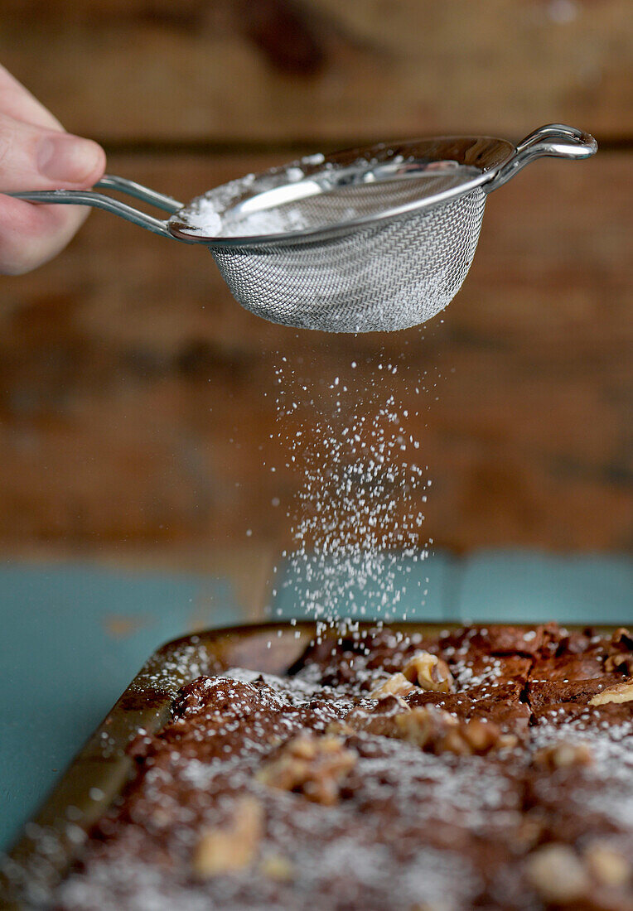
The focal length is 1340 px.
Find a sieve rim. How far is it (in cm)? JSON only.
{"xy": [437, 199], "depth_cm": 29.3}
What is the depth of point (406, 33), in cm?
44.0
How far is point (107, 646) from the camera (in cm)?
37.7
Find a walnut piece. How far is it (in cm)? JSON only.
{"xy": [448, 732], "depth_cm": 26.0}
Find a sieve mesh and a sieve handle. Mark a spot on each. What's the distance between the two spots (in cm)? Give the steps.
Sieve mesh: pixel (360, 272), depth ≈ 31.6 cm
Sieve handle: pixel (110, 201), depth ≈ 29.8 cm
Gap across the image ≈ 5.8 cm
Depth gap = 31.6 − 29.8 = 1.8 cm
Total distance = √(gap across the image² + depth gap²) = √(5.8² + 1.8²) = 6.1 cm
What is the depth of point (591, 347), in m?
0.471
